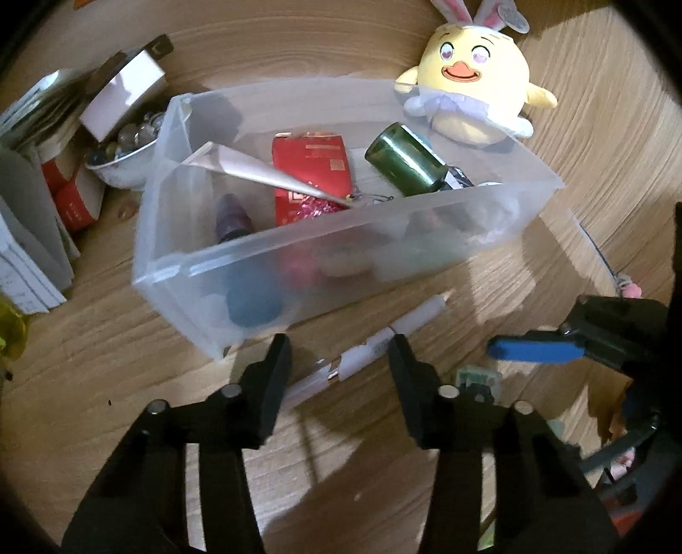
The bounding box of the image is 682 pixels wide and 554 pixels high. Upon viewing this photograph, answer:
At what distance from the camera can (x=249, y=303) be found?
0.092 metres

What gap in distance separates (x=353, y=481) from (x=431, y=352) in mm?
80

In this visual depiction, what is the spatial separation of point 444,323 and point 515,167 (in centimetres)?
15.4

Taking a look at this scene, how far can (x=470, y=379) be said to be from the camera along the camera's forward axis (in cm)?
11.5

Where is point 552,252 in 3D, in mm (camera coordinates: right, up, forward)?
(215, 23, 202)

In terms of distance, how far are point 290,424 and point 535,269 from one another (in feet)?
0.727

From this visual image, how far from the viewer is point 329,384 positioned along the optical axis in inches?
4.59

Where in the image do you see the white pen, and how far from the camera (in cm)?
(384, 339), 12.7 cm

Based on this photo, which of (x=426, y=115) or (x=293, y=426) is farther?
(x=426, y=115)

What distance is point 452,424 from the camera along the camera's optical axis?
0.062 m

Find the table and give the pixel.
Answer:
(107, 362)

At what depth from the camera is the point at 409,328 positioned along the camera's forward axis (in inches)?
5.42

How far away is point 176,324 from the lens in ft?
0.249

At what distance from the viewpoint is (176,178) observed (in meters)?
0.102

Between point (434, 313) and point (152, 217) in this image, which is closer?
point (152, 217)

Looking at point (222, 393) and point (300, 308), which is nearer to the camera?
point (222, 393)

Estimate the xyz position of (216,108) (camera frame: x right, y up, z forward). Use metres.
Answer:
(-0.090, 0.121, 0.146)

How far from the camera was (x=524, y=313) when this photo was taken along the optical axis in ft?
0.513
